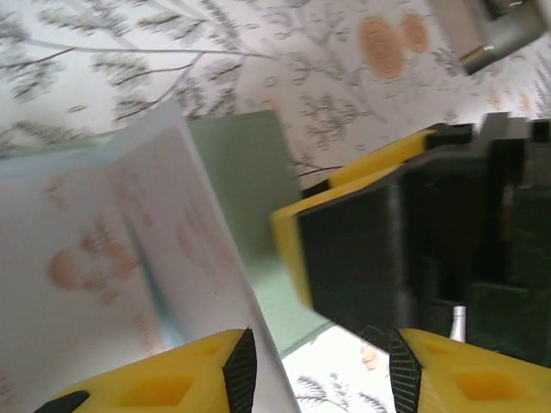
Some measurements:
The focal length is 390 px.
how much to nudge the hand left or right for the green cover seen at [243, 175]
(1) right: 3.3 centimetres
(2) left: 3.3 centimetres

2

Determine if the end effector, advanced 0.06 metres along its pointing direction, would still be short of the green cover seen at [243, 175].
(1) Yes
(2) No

1

